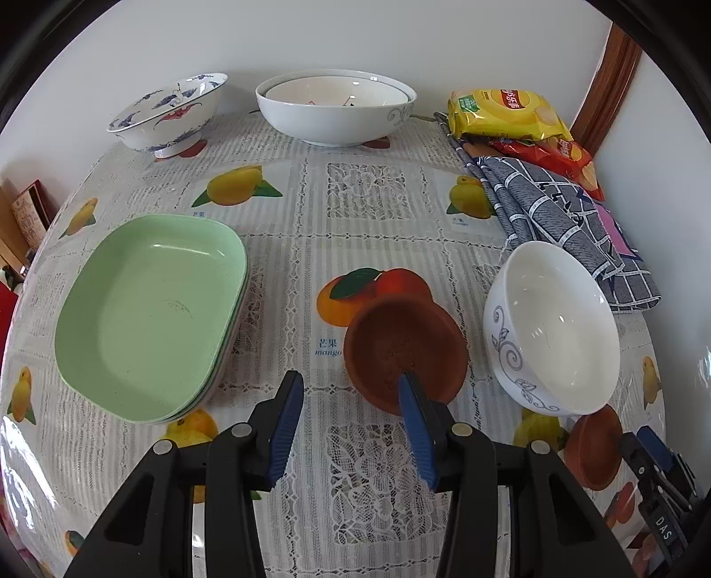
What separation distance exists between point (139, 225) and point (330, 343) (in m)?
0.179

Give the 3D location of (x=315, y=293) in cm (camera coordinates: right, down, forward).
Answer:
(-2.5, -1.1, 19.1)

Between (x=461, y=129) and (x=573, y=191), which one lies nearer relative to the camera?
(x=573, y=191)

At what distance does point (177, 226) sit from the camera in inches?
6.67

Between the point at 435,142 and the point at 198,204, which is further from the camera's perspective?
the point at 435,142

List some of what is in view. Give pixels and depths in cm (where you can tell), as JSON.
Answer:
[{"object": "blue-patterned bowl", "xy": [169, 111], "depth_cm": 18.9}, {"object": "brown clay saucer", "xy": [591, 449]}, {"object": "small brown clay bowl", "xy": [400, 343], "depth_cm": 16.3}, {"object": "white bowl", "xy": [556, 325], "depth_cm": 18.0}]

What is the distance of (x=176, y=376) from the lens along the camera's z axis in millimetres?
142

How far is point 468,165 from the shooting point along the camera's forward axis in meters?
0.290

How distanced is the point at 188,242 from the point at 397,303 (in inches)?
6.23

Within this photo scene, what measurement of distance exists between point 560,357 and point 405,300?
151mm

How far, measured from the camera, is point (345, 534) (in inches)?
4.76

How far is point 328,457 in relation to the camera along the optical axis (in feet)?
0.469

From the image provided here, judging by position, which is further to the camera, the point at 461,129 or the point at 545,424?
the point at 461,129

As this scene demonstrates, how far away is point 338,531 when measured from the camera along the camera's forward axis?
122mm

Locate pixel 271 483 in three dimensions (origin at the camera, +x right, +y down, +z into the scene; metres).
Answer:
(-0.023, 0.050, 0.065)

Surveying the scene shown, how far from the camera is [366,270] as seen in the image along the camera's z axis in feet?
0.668

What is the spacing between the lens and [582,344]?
15.8cm

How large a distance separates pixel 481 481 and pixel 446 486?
0.041ft
